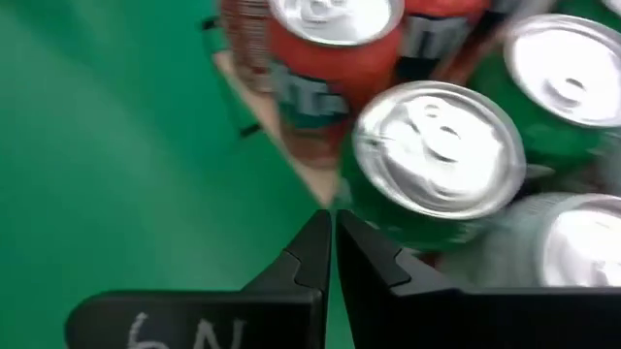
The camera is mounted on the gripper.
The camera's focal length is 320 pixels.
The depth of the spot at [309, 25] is 5.0 in.
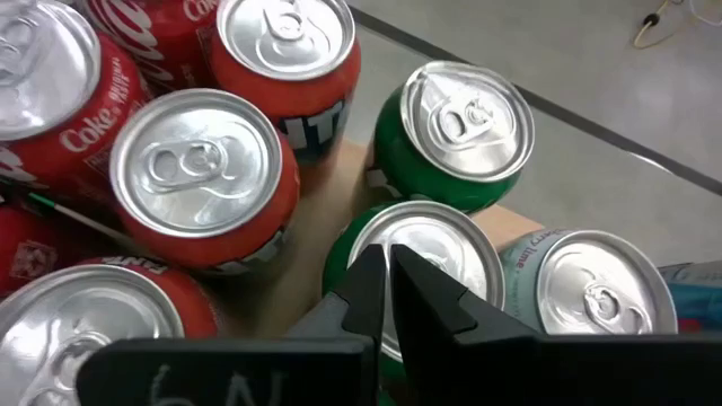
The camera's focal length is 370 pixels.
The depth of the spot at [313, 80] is 5.5 in.
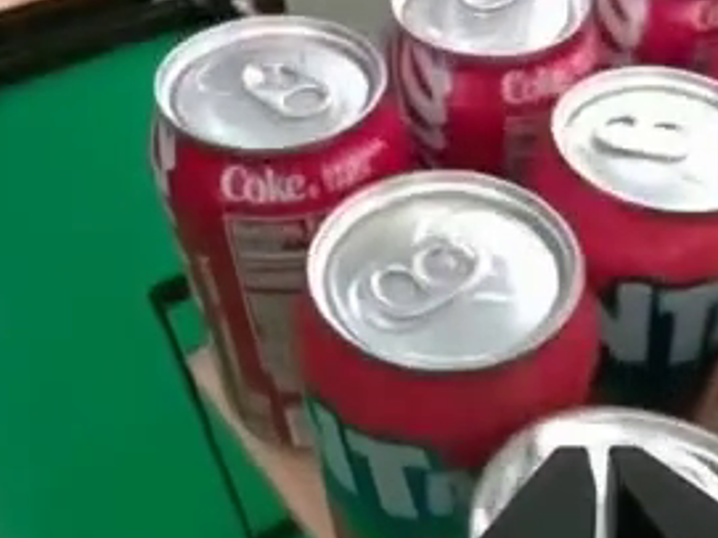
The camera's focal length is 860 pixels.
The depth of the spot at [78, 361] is 20.3 in.
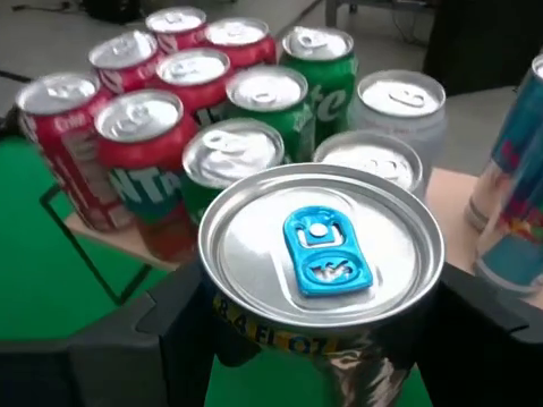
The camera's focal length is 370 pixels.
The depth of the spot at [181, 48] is 12.7 in.
